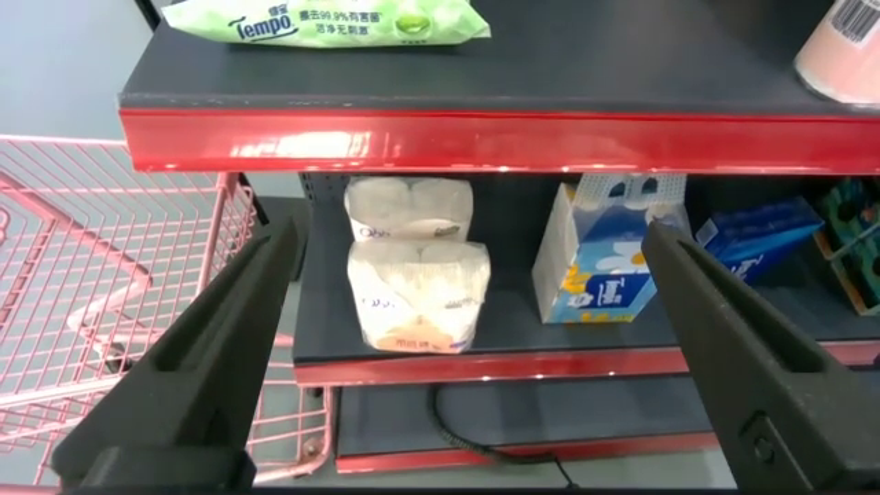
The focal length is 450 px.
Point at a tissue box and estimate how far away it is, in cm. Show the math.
Position in the image: (420, 279)
Edge pixels: (354, 294), (483, 298)
Apparent span = √((483 − 354)² + (298 − 294)²) = 129 px
Physical span ≈ 15.8 cm
Distance from the camera = focal length × physical span / apparent span = 450 × 15.8 / 129 = 55.1 cm
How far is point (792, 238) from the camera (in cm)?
61.3
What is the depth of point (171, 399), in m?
0.07
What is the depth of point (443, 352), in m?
0.65
